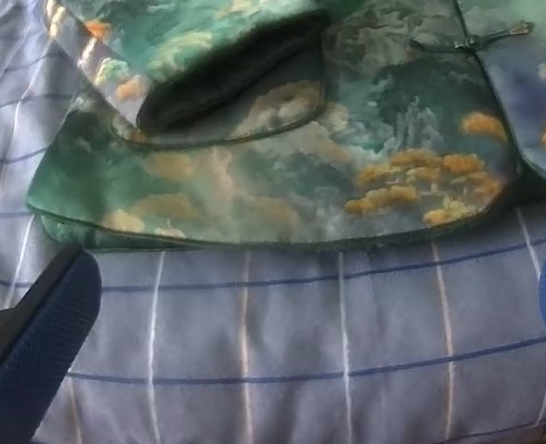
**What's the camera's distance to the bed at (x=289, y=359)? Use a full sentence.**
The bed at (x=289, y=359) lies at roughly 23.9 centimetres from the camera.

**Could you check which is nearer to the camera, the spot at (x=283, y=120) or the spot at (x=356, y=358)? Use a full sentence.**
The nearer to the camera, of the spot at (x=283, y=120) and the spot at (x=356, y=358), is the spot at (x=356, y=358).

**Please tell me the depth of the spot at (x=73, y=151) as seen from the camera. Use a full sentence.**
The camera sees the spot at (x=73, y=151) at a depth of 30.0 centimetres.

**How far from the camera would you say the spot at (x=475, y=170) is? Use a full sentence.**
Relative to the camera, the spot at (x=475, y=170) sits at a depth of 23.8 centimetres.

**Camera distance of the spot at (x=149, y=439)? Use a full sentence.**
The camera depth at the spot at (x=149, y=439) is 24.5 centimetres.

**does the spot at (x=189, y=343) sit further than 32 centimetres away from the lens**
no

**what depth is the spot at (x=473, y=343) at
Use a full sentence.**
The distance between the camera and the spot at (x=473, y=343) comes out to 22.3 centimetres.

**Please give distance of the spot at (x=283, y=120) from the bed at (x=289, y=359). Use a full sentence.**
The spot at (x=283, y=120) and the bed at (x=289, y=359) are 12.8 centimetres apart.

